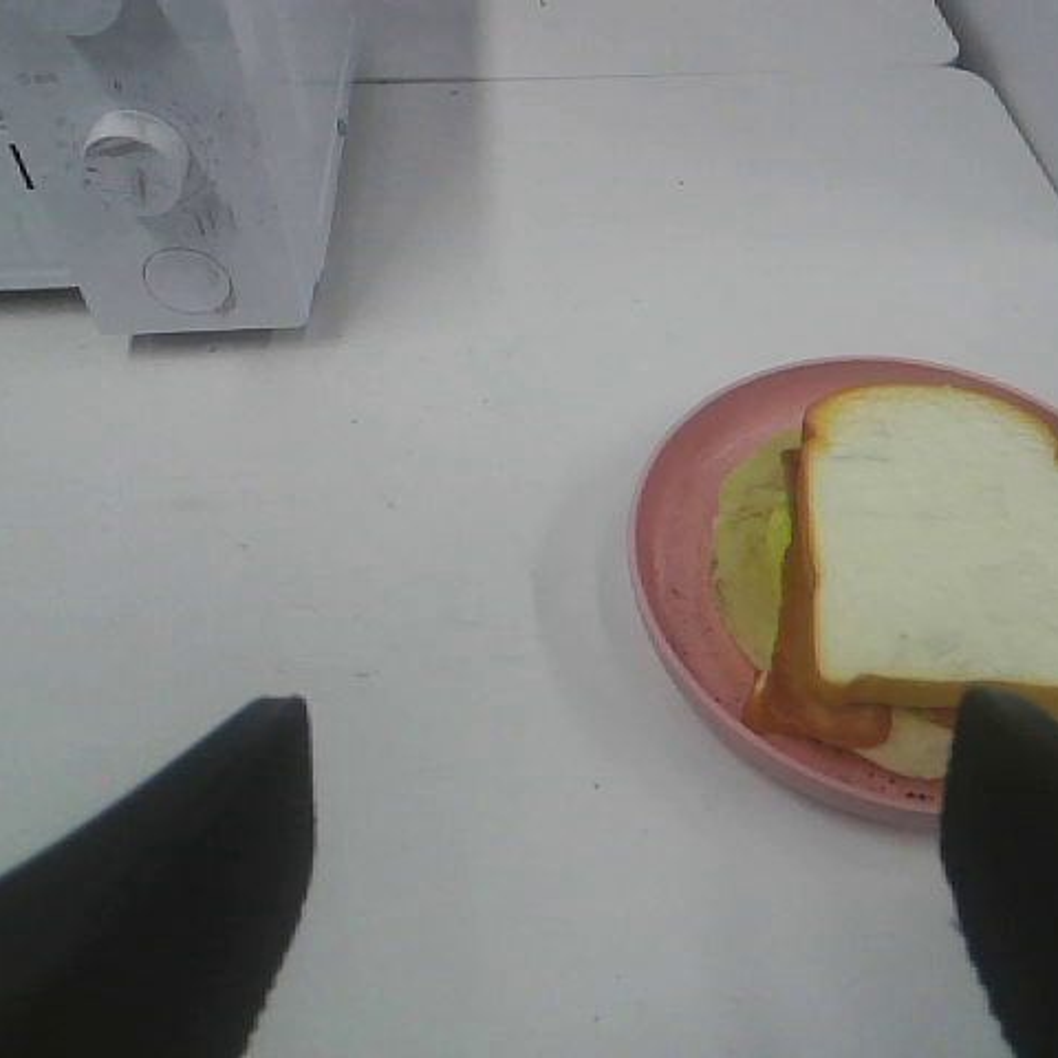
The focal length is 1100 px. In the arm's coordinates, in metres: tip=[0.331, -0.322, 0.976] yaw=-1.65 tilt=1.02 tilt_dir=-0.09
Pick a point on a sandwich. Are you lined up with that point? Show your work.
Sandwich: pixel (951, 569)
Going straight down, the gripper lands: below the picture
Error right in the picture ≈ 0.120 m
Error up in the picture ≈ 0.159 m
Picture right, in the arm's axes = (cos(yaw), sin(yaw)) = (cos(-1.65), sin(-1.65)) = (-0.079, -0.997)
Picture up, in the arm's axes = (-sin(yaw), cos(yaw)) = (0.997, -0.079)
Move = error right × picture right + error up × picture up = 0.120 × (-0.079, -0.997) + 0.159 × (0.997, -0.079) = (0.149, -0.132) m
Goal = tip + move = (0.331, -0.322) + (0.149, -0.132) = (0.480, -0.454) m
Length of the move = √(0.149² + (-0.132)²) = 0.199 m
Lined up (within 0.02 m)? 0.199 ≥ 0.02, so no
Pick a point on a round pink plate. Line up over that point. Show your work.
Round pink plate: pixel (675, 554)
Going straight down, the gripper lands: below the picture
Error right in the picture ≈ 0.030 m
Error up in the picture ≈ 0.195 m
Picture right, in the arm's axes = (cos(yaw), sin(yaw)) = (cos(-1.65), sin(-1.65)) = (-0.079, -0.997)
Picture up, in the arm's axes = (-sin(yaw), cos(yaw)) = (0.997, -0.079)
Move = error right × picture right + error up × picture up = 0.030 × (-0.079, -0.997) + 0.195 × (0.997, -0.079) = (0.192, -0.045) m
Goal = tip + move = (0.331, -0.322) + (0.192, -0.045) = (0.523, -0.367) m
Length of the move = √(0.192² + (-0.045)²) = 0.197 m
Already lined up (within 0.02 m)? 0.197 ≥ 0.02, so no
